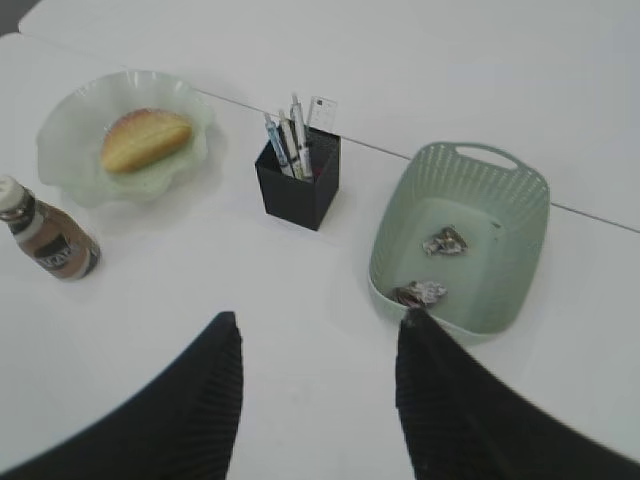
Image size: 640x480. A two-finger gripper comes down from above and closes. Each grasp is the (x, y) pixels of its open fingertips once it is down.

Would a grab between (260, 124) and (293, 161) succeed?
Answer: Yes

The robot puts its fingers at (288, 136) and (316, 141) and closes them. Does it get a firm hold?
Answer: No

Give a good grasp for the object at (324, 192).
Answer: [[263, 132], [342, 145]]

